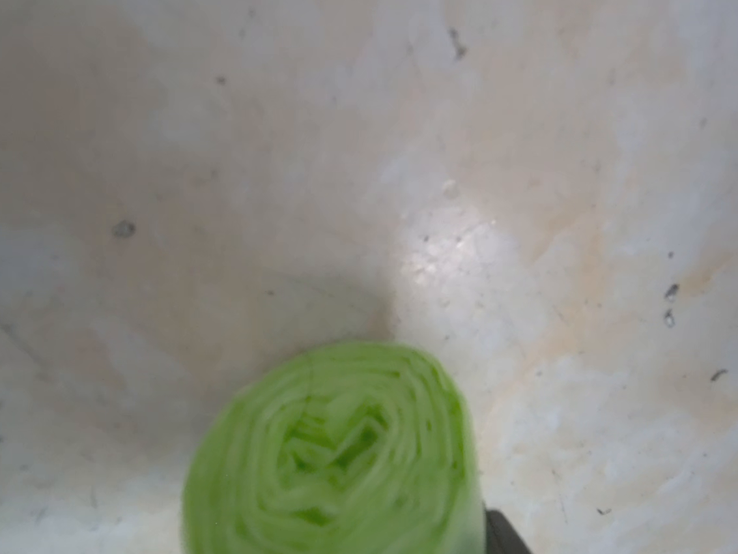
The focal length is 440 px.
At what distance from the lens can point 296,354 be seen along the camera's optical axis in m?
0.086

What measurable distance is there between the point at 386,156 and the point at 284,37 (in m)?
0.022

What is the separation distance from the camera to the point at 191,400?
8.5cm

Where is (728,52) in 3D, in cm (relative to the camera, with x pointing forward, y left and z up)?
(7.6, -6.1, 3.6)

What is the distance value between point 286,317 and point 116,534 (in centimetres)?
6.5

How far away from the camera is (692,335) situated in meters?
0.107

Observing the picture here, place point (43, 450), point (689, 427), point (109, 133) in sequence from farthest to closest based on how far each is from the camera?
point (689, 427), point (43, 450), point (109, 133)

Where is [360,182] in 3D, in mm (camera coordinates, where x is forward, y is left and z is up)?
(73, 1, 15)

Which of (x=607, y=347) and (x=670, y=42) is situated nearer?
(x=670, y=42)

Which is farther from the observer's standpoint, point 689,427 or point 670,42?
point 689,427

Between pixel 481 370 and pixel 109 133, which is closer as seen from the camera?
pixel 109 133

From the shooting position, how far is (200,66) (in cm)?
6.0

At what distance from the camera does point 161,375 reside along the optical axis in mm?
81

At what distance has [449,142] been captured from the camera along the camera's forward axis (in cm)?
7.3

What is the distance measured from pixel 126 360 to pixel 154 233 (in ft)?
0.081

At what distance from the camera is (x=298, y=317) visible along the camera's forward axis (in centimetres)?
8.2

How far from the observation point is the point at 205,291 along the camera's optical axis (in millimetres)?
76

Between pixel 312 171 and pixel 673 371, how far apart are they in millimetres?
103

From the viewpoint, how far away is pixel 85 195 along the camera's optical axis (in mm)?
64

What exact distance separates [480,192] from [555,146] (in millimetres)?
15

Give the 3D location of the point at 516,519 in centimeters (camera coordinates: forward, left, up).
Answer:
(12.8, -4.2, -6.5)

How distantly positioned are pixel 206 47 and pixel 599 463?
0.133 m

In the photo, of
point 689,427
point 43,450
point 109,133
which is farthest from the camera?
point 689,427
